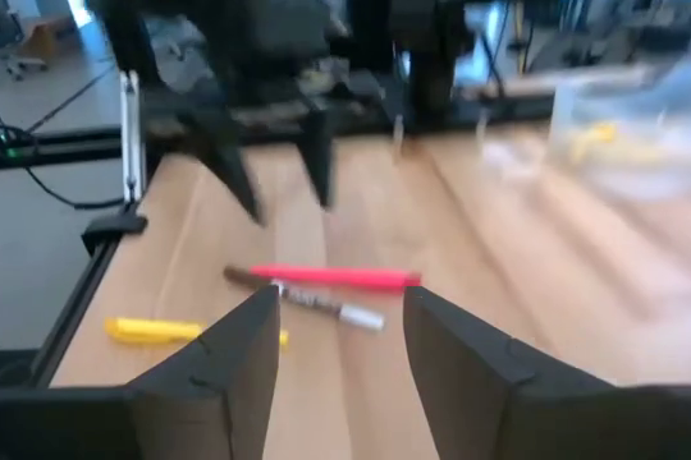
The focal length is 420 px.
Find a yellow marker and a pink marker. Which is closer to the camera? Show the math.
Yellow marker: pixel (132, 331), depth: about 29.1 cm
Pink marker: pixel (393, 280), depth: about 32.3 cm
Compare the depths: 29.1 < 32.3
Closer to the camera: yellow marker
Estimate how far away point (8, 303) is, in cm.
150.3
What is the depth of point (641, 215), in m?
0.37
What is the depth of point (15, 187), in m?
2.23
